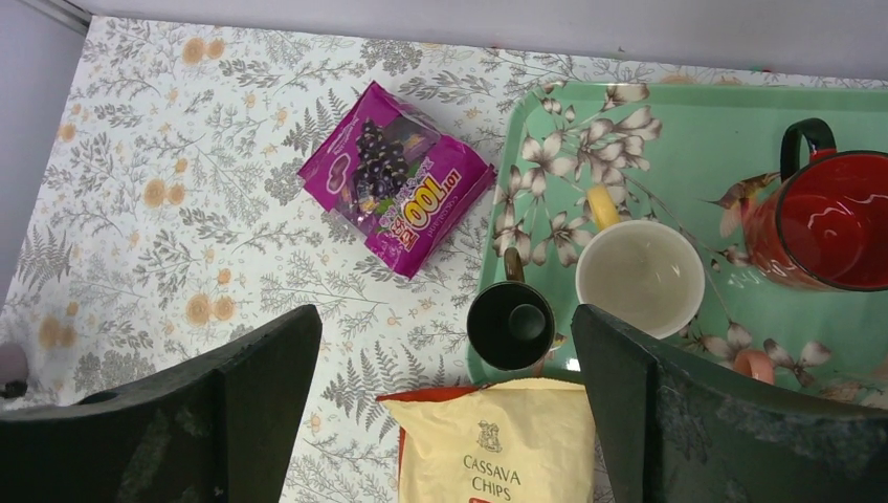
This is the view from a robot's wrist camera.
**Question:** If this photo were rotated 90 degrees counterclockwise, would the tray at (689, 140) end up nearer the top or bottom? Format: JSON
**Answer:** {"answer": "top"}

**Question:** Would the red mug at (815, 231) be cut away before the middle if you cropped the photo bit by bit from its left side? Format: JSON
**Answer:** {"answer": "no"}

**Question:** Hand placement for shoving the black handle at (812, 130) toward the gripper: right or left side of it, from the camera's view? Format: JSON
**Answer:** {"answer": "right"}

**Question:** From the camera's view, does the red mug at (815, 231) add to the count of things on the gripper's right side? Format: JSON
**Answer:** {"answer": "yes"}

